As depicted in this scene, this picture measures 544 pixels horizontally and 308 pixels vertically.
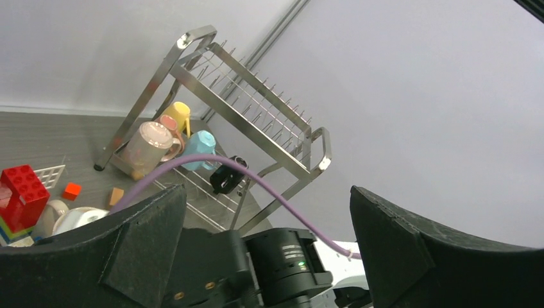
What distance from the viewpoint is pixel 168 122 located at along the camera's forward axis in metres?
0.742

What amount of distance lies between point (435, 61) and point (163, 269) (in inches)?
33.62

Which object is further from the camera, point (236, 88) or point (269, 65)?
point (236, 88)

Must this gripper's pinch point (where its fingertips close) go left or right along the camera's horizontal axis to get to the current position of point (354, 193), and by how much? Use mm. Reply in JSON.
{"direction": "right", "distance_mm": 44}

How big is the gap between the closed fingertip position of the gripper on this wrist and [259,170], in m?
0.919

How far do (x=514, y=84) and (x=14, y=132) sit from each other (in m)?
1.166

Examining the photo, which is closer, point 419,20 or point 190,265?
point 190,265

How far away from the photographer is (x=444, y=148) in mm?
744

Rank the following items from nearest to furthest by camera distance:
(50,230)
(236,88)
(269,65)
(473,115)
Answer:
(50,230)
(473,115)
(269,65)
(236,88)

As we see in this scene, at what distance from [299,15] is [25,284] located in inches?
40.86

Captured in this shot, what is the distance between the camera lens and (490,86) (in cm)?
68.6

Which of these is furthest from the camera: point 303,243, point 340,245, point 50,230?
point 50,230

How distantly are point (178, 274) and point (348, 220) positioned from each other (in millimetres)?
773

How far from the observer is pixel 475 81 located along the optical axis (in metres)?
0.702

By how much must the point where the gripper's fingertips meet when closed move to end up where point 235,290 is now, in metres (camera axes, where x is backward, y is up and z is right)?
(-0.075, -0.092, -0.028)

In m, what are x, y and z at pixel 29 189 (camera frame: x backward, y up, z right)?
(-0.413, -0.051, -0.364)

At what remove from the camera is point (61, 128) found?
2.269ft

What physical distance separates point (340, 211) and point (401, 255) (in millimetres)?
849

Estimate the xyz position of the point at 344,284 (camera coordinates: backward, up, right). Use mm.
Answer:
(-320, -149, 84)

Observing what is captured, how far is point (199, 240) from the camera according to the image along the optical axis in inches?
8.42

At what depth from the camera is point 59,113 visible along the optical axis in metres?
0.714

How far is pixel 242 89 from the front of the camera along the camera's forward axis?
1.080 metres

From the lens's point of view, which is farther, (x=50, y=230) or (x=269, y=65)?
(x=269, y=65)

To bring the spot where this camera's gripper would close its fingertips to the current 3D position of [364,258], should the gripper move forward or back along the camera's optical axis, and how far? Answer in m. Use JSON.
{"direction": "back", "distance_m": 0.026}

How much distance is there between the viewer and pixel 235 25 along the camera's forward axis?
879mm

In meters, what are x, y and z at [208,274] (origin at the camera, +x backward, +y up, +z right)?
(-0.197, -0.085, -0.045)

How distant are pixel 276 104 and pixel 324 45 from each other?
0.940 feet
